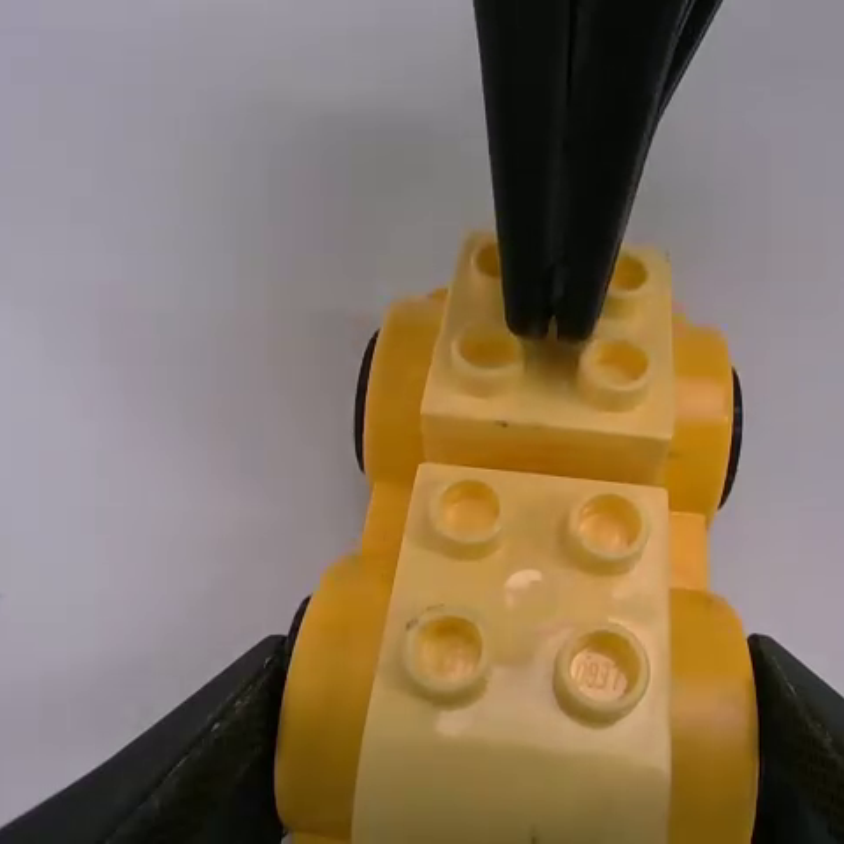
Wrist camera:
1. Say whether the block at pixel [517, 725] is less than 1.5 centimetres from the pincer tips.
no
